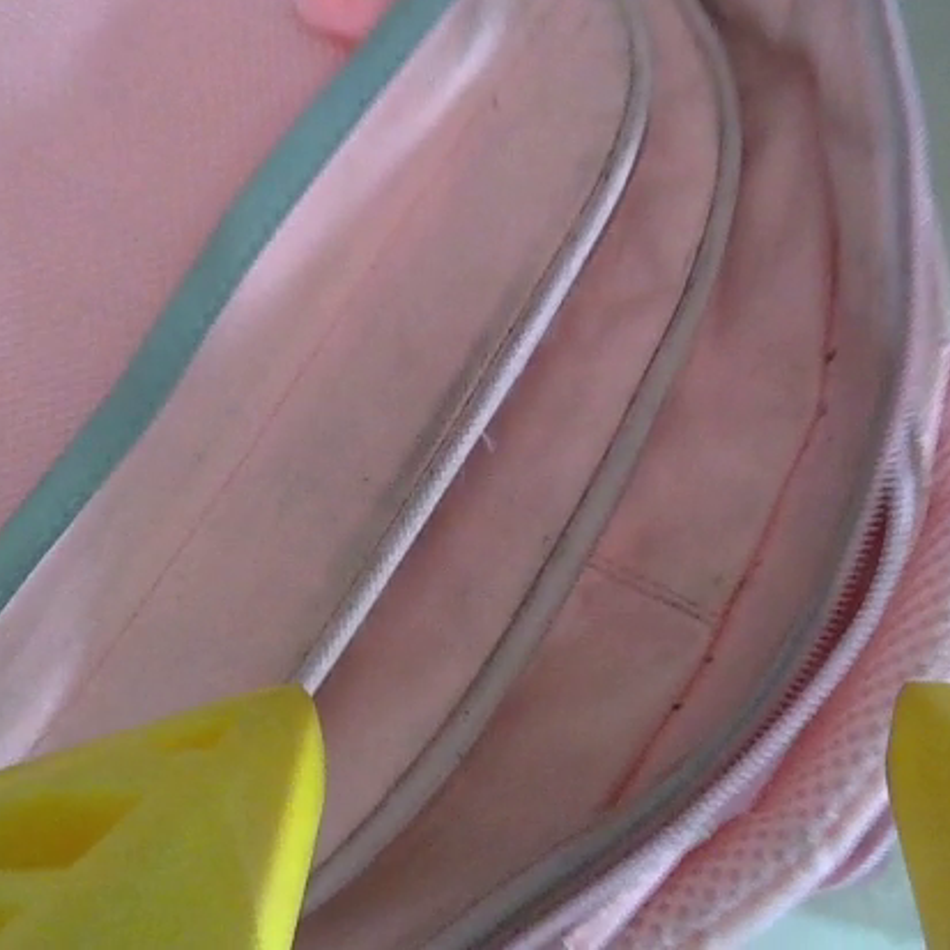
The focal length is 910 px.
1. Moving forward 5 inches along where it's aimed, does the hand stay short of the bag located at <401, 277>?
No
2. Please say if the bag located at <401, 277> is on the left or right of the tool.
Left
